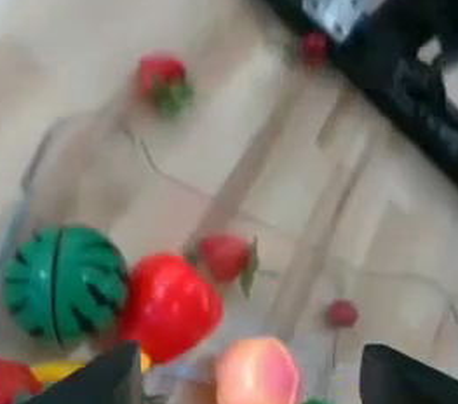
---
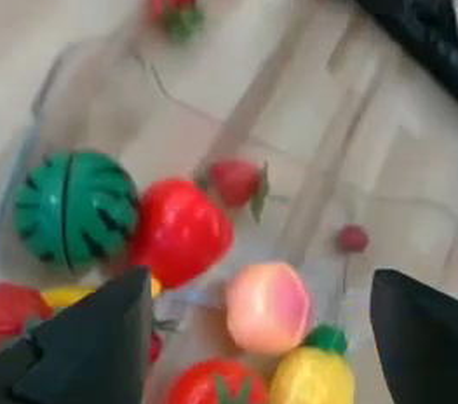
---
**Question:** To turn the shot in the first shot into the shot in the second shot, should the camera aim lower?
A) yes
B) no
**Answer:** A

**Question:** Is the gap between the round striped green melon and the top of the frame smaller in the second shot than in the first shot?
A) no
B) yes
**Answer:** B

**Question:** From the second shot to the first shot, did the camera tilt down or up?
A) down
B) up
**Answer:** B

